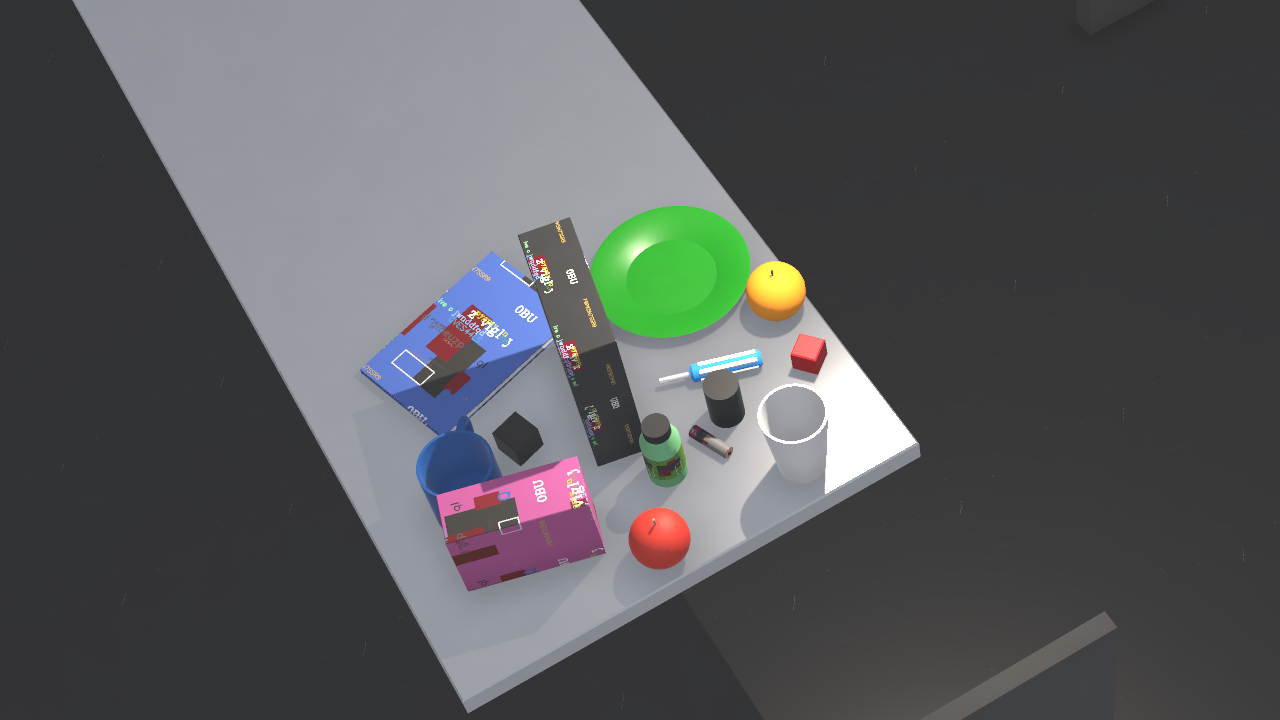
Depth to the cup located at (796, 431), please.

around 2.34 m

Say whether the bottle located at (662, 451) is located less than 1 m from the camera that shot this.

no

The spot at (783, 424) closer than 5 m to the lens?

yes

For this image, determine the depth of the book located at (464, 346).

around 2.49 m

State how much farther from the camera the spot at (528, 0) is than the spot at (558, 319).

around 0.54 m

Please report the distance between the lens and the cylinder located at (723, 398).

around 2.34 m

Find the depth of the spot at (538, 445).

around 2.40 m

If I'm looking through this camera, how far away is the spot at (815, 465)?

around 2.30 m

